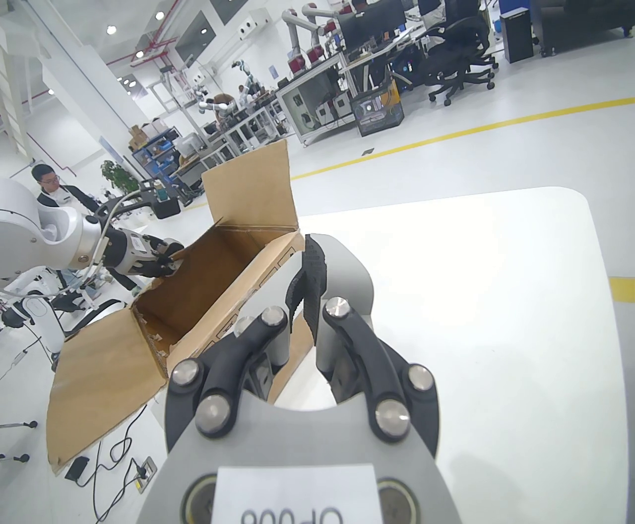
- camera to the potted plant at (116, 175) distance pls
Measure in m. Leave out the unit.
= 4.9
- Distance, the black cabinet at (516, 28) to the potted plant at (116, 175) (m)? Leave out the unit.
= 6.9
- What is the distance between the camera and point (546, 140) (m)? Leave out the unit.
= 1.3
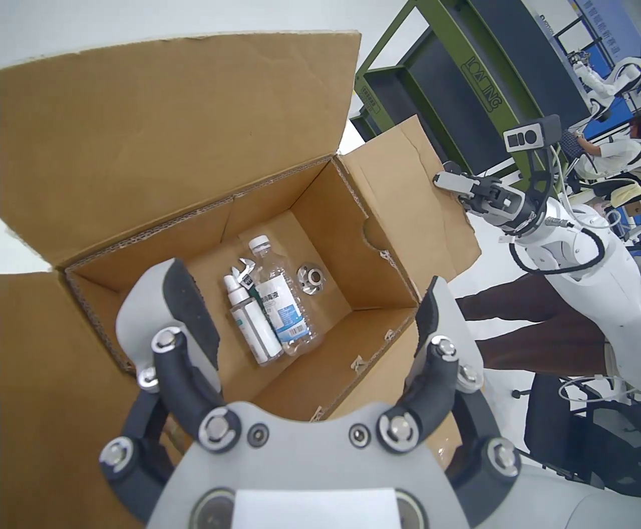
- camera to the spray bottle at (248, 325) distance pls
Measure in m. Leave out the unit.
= 0.3
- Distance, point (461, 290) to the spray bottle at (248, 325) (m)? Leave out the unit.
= 1.7
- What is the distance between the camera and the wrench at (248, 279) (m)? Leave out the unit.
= 0.4
